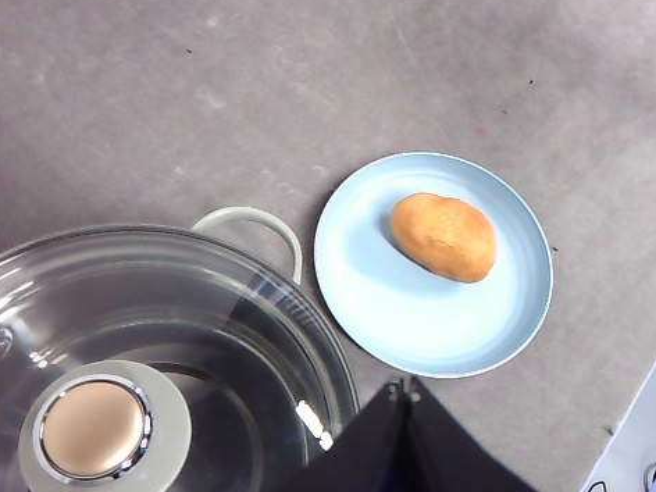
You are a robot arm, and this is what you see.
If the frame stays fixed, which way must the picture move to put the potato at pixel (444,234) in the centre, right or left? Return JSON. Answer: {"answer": "left"}
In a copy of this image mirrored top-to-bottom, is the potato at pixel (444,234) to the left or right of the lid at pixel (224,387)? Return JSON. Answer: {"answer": "right"}
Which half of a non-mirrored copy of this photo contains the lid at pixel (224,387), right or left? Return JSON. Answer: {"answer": "left"}
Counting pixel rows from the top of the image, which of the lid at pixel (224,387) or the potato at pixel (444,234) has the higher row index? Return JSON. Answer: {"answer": "the lid"}
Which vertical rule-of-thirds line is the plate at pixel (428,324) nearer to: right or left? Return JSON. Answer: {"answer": "right"}
